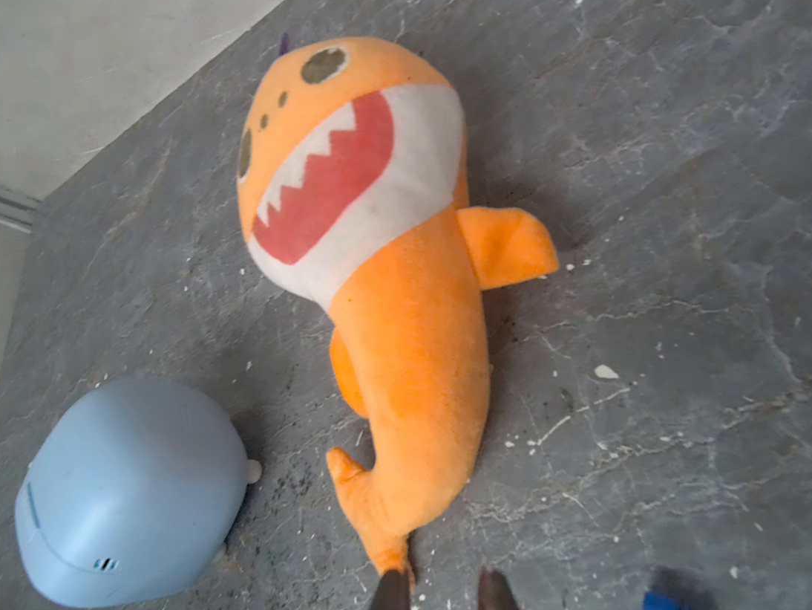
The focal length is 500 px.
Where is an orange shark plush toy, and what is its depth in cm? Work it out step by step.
Pixel: (361, 225)
Edge pixels: (326, 41), (475, 455)
Span in the image = √((475 − 326)² + (455 − 41)²) = 440 px
True span ≈ 17.3 cm
Depth = focal length × true span ÷ span in the image = 500 × 17.3 ÷ 440 = 19.7 cm
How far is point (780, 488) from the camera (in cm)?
16.3
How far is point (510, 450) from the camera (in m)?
0.217
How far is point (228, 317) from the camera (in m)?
0.358
